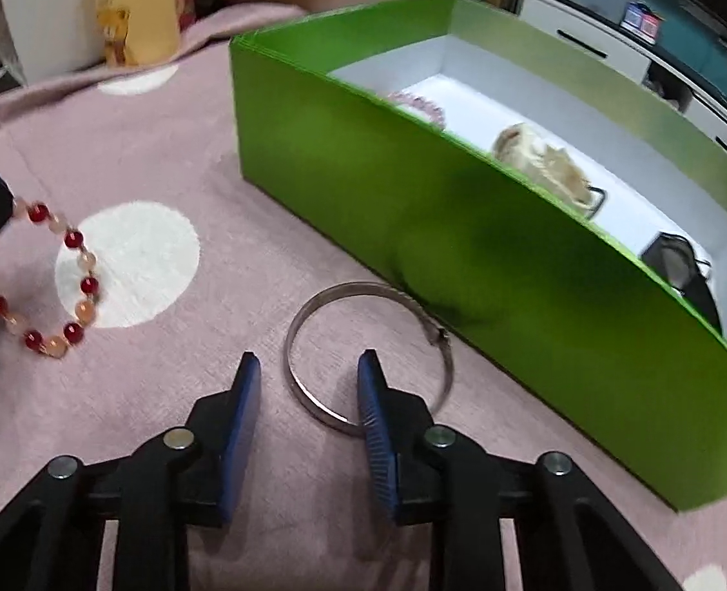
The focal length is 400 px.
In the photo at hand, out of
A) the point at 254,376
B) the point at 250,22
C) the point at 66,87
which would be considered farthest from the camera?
the point at 250,22

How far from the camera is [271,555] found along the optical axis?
0.099m

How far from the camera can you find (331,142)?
130 mm

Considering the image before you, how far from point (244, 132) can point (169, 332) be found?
9.2 cm

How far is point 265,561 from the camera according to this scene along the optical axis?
0.321ft

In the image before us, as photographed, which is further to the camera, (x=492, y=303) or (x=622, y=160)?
(x=622, y=160)

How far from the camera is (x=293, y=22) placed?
0.144 m

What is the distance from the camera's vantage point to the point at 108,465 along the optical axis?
67 millimetres

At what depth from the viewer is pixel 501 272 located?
118 mm

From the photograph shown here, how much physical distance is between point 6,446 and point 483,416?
0.178m

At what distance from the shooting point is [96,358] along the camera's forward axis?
0.122m

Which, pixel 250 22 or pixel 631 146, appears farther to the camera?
pixel 250 22

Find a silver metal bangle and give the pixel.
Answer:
[293,336]

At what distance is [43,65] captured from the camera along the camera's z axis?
0.706ft

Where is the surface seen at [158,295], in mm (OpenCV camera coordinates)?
(-80, 1, 142)

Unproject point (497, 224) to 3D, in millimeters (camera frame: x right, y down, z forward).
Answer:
(39, -19, 107)

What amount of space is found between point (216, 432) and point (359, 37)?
7.93 inches

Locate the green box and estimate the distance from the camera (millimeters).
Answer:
[509,256], 112 millimeters

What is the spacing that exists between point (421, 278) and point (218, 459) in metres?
0.097
